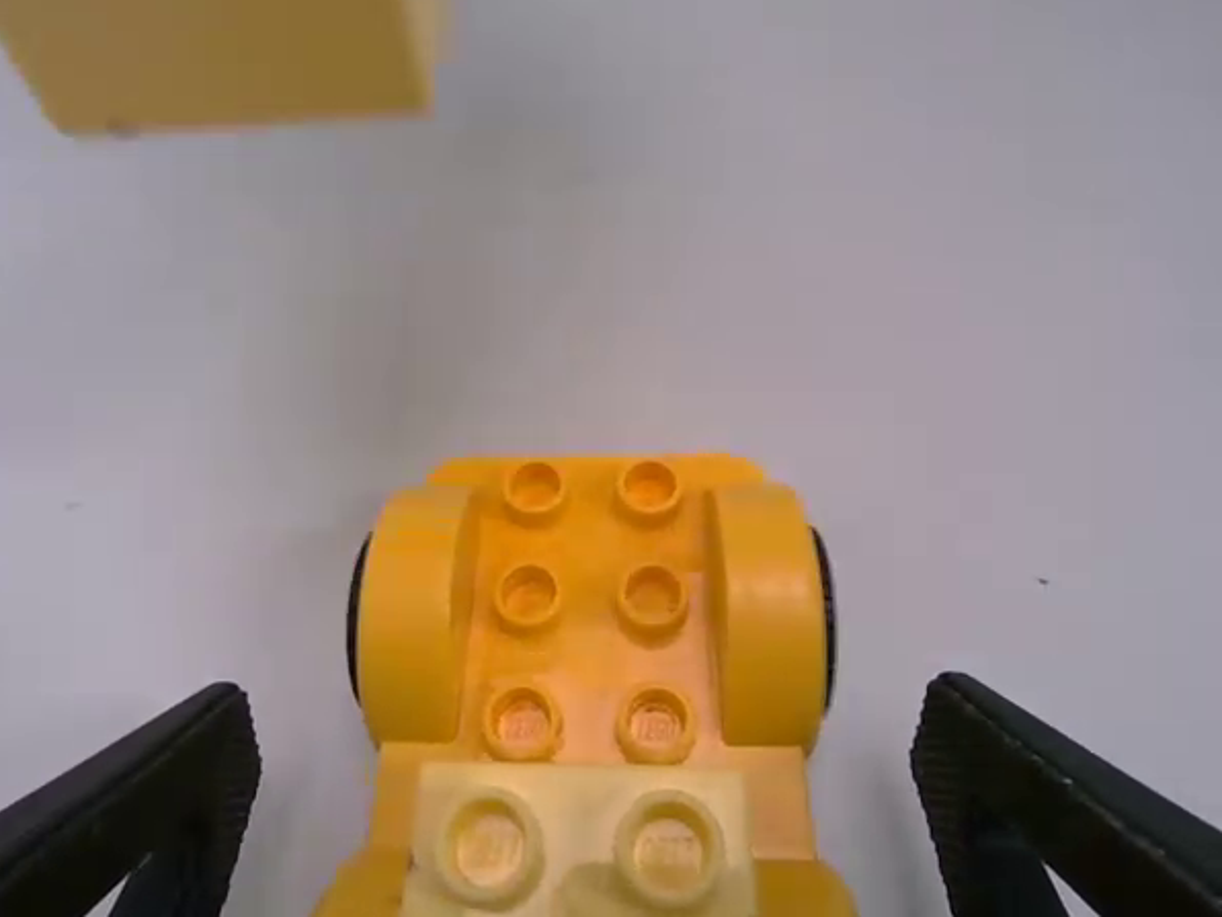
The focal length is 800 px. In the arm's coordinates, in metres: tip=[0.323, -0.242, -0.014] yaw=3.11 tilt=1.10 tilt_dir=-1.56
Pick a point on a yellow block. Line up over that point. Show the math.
Yellow block: at (130, 29)
Spot straight below the gripper: (587, 723)
Error right in the picture ≈ -0.026 m
Error up in the picture ≈ 0.027 m
Picture right, in the arm's axes = (cos(yaw), sin(yaw)) = (cos(3.11), sin(3.11)) = (-1.000, 0.032)
Picture up, in the arm's axes = (-sin(yaw), cos(yaw)) = (-0.032, -1.000)
Move = error right × picture right + error up × picture up = -0.026 × (-1.000, 0.032) + 0.027 × (-0.032, -1.000) = (0.025, -0.028) m
Target = tip + move = (0.323, -0.242) + (0.025, -0.028) = (0.348, -0.270) m
Length of the move = √(0.025² + (-0.028)²) = 0.038 m
Lined up already (within 0.02 m)? 0.038 ≥ 0.02, so no
